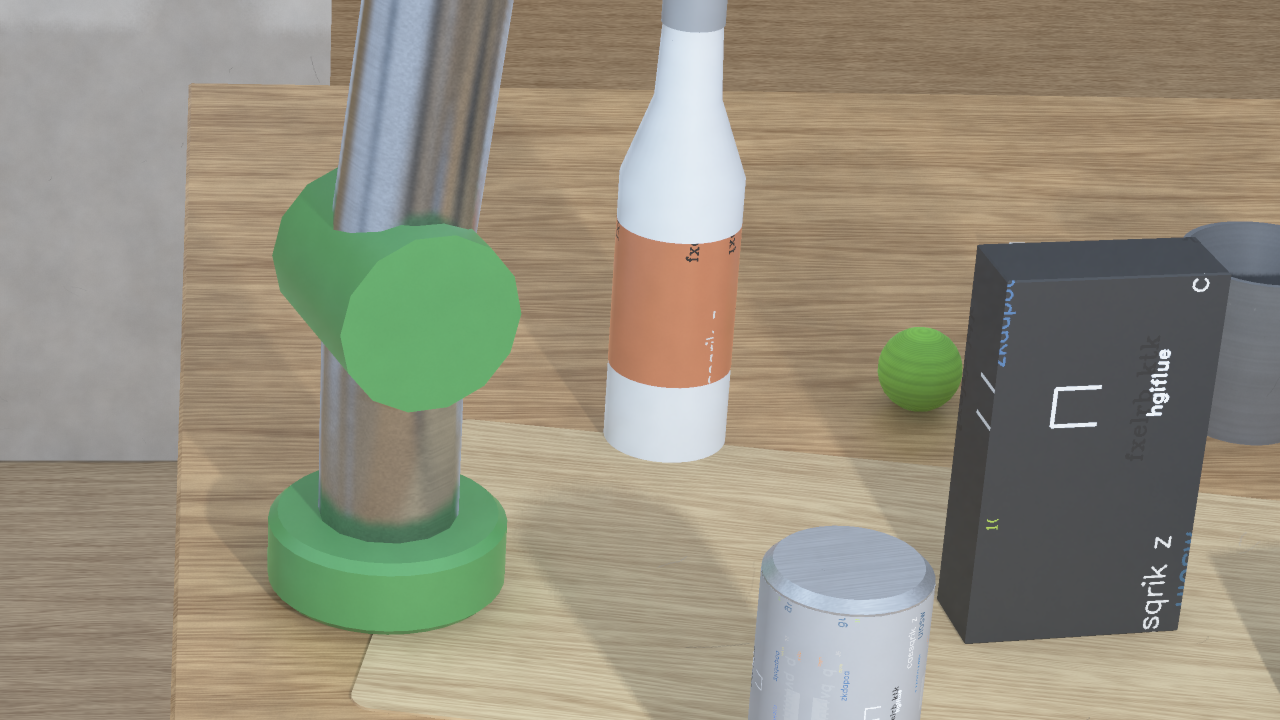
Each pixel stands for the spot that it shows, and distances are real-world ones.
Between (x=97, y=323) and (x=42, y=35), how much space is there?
282 mm

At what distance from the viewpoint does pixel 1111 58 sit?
4.178m

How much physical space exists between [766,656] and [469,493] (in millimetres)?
255

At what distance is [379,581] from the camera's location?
1.340m

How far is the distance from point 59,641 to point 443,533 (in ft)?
4.452

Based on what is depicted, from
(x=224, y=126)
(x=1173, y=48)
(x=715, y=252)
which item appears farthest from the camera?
(x=1173, y=48)

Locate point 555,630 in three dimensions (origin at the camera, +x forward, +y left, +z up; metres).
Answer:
(1.367, 0.037, -0.118)

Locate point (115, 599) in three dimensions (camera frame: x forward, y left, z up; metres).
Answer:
(2.723, 0.454, -0.207)

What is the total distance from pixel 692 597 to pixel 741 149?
0.562m

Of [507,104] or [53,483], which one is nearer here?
[507,104]

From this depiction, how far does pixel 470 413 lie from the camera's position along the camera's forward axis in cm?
155.9

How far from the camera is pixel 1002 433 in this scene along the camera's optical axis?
1334 mm

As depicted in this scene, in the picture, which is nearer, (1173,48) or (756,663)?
(756,663)

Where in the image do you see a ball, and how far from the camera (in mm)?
[920,369], 1565 mm

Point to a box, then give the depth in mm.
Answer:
(1080, 437), 1344 mm

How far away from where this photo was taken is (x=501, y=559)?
54.34 inches

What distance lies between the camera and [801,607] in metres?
1.164

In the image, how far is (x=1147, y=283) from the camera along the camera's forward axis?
131.9cm

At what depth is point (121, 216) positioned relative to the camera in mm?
2846
